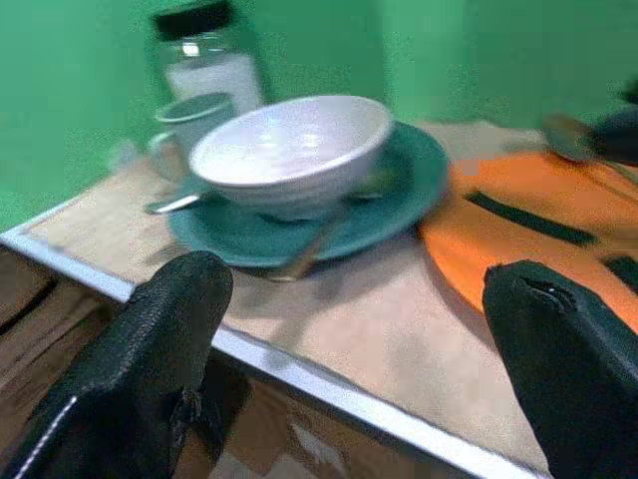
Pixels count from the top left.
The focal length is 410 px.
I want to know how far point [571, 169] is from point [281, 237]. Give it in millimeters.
roughly 225 mm
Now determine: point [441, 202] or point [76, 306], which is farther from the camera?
That would be point [76, 306].
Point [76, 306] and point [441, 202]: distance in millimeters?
Around 481 mm.
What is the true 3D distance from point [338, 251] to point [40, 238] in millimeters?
It's about 334 mm.
